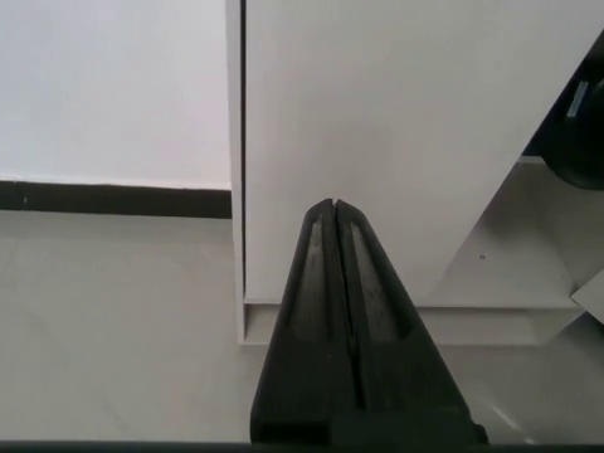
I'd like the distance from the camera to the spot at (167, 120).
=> 42.9cm
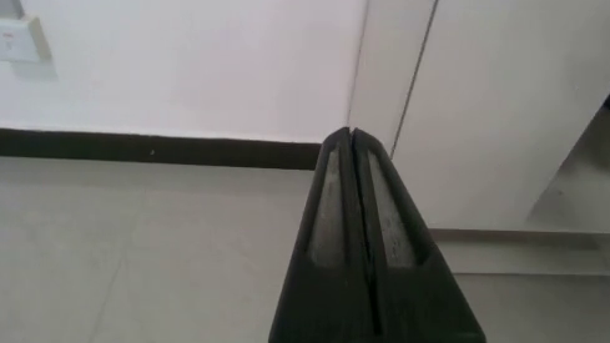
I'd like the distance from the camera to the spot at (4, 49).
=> 45.4cm
